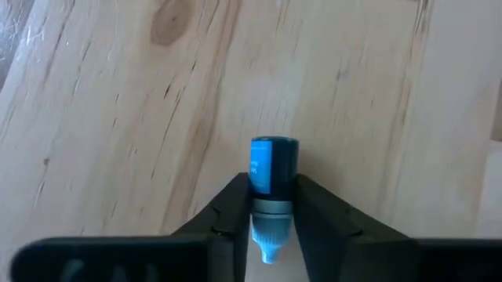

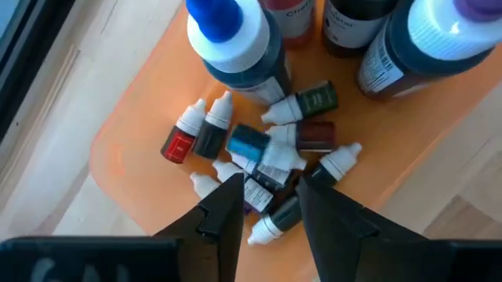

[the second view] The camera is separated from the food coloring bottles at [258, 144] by 153 mm.
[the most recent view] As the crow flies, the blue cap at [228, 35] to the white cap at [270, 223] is 118 mm.
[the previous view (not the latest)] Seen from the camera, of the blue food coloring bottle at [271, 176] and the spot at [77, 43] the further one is the spot at [77, 43].
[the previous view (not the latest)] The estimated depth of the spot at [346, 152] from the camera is 107 mm.
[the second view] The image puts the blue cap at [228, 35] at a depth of 82 mm.
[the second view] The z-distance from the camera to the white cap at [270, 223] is 161 mm.
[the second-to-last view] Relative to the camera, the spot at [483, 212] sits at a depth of 106 mm.
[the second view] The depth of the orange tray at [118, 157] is 207 mm.
